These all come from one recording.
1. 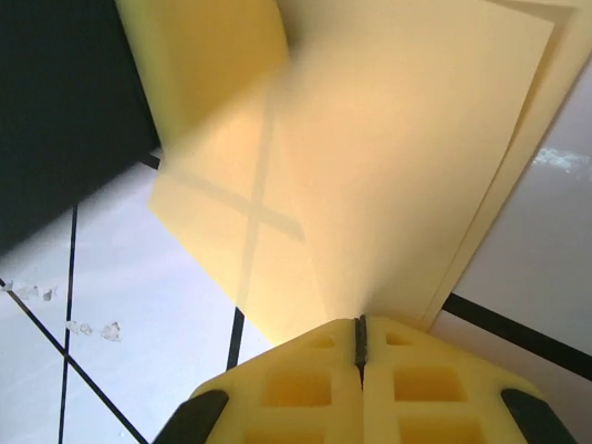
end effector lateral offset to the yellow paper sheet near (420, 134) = right 11 mm
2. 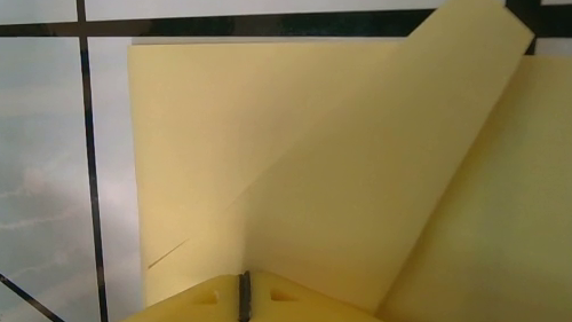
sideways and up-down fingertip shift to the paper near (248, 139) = right 0 mm, up 32 mm
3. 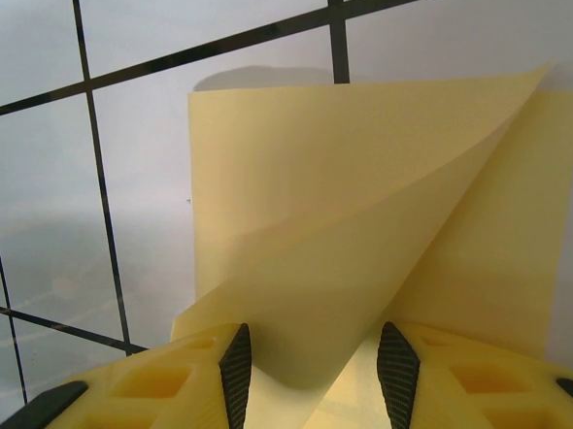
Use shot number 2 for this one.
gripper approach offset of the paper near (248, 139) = 10 mm
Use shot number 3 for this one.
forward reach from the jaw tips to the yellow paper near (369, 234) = 8 mm
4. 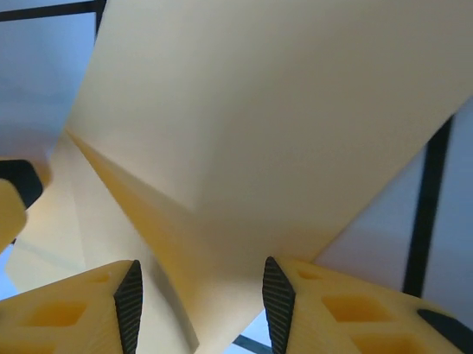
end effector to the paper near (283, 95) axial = 16 mm
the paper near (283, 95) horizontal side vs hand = right
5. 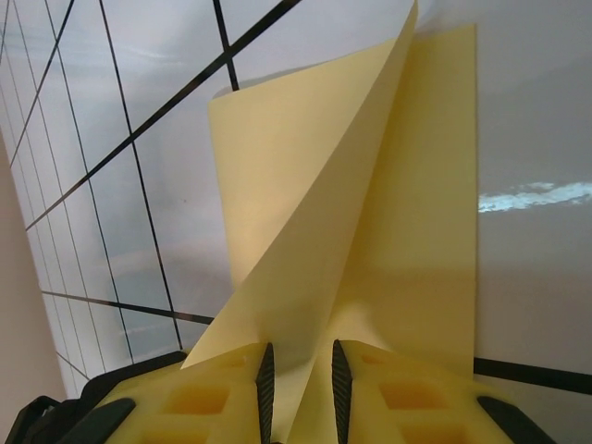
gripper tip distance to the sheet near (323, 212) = 38 mm
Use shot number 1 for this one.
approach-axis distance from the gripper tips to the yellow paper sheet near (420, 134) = 12 mm
